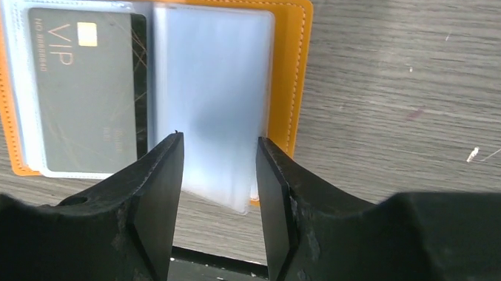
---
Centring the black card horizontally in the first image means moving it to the right.
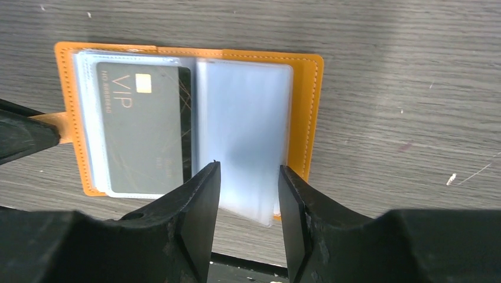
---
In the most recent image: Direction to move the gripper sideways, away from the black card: right.
